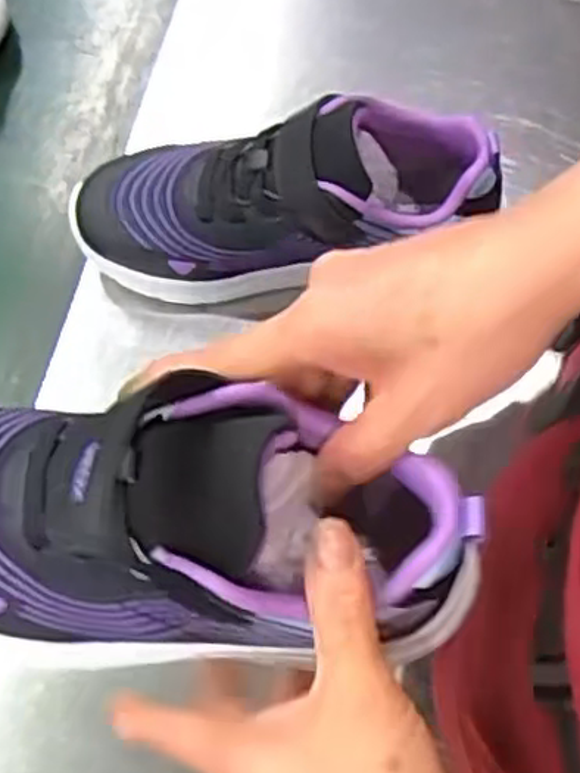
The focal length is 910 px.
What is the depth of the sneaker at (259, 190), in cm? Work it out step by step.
Edge pixels: (82, 255), (495, 135)
True size across the view ≈ 22.2 cm
Size in the image = √((495 − 82)² + (255 − 135)²) = 430 px
Distance from the camera = focal length × true size ÷ size in the image = 910 × 22.2 ÷ 430 = 47.0 cm
